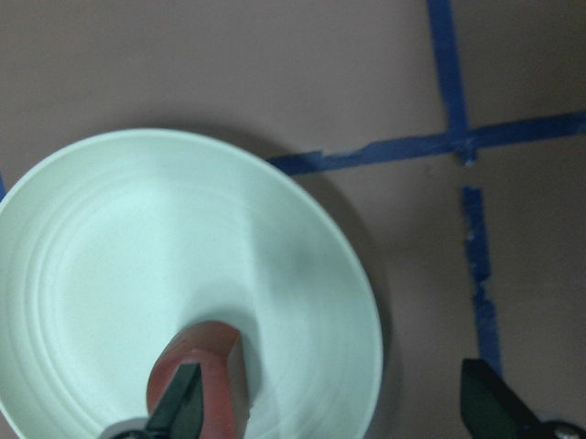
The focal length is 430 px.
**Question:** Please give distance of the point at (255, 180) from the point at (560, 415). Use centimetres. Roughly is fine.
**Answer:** approx 19 centimetres

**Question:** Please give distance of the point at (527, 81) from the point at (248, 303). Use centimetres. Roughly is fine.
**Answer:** approx 17 centimetres

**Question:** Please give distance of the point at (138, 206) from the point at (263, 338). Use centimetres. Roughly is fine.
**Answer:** approx 9 centimetres

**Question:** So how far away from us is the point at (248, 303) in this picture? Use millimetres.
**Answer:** 219 millimetres or so.

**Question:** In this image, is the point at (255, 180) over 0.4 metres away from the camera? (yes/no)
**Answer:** no

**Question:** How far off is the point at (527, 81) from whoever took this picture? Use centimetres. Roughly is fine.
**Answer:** It's about 19 centimetres away.

